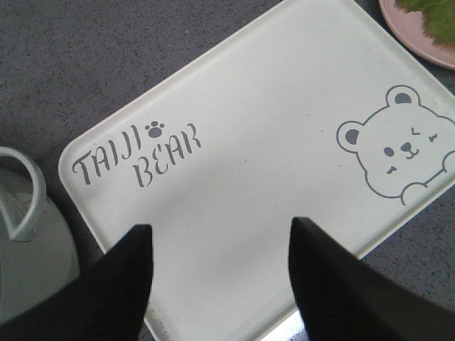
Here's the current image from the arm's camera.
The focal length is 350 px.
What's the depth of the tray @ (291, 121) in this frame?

37.8 cm

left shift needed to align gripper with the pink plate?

no

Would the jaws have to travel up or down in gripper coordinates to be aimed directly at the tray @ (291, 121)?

down

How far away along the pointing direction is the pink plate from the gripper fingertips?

31.7 cm

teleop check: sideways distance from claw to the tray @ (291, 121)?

8.2 cm right

